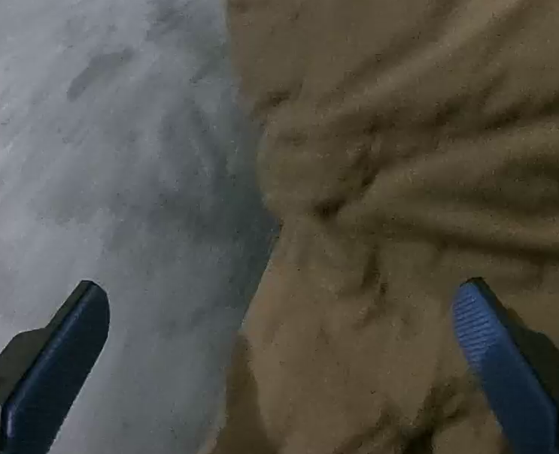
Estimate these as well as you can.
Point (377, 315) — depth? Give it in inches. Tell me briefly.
Point (377, 315) appears at a camera distance of 5.8 inches.
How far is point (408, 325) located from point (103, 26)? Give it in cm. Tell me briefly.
From point (408, 325) to point (103, 26) it is 24.8 centimetres.
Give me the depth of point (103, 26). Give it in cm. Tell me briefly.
The estimated depth of point (103, 26) from the camera is 25.9 centimetres.
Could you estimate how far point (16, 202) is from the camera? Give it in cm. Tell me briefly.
The range from the camera to point (16, 202) is 20.7 centimetres.
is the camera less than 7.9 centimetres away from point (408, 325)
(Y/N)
N
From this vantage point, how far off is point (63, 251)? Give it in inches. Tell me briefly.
The distance between the lens and point (63, 251) is 7.6 inches.
